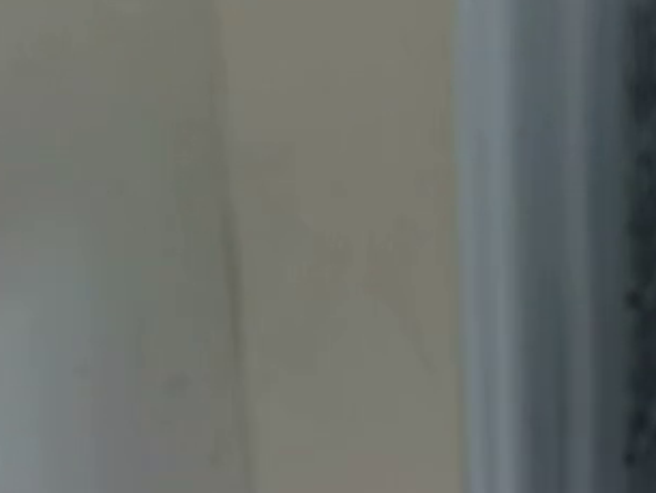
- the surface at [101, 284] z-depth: 0.14 m
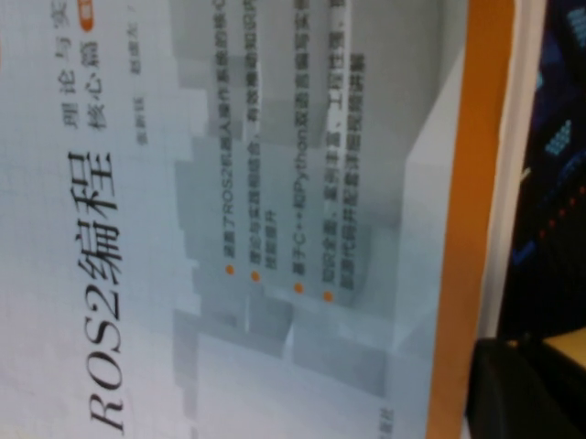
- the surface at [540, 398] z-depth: 0.09 m
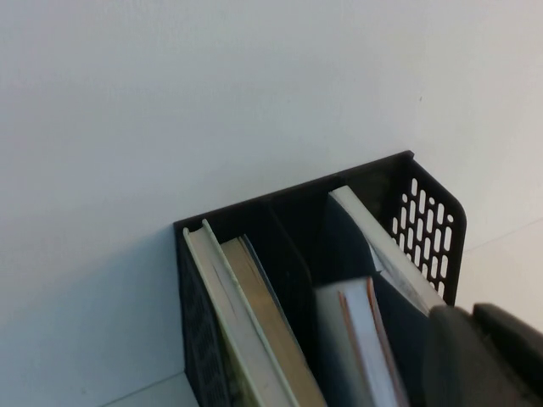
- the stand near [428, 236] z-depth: 0.51 m
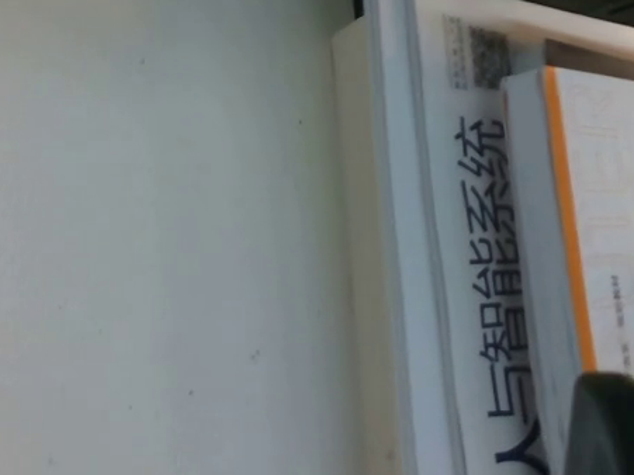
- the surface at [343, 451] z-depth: 0.30 m
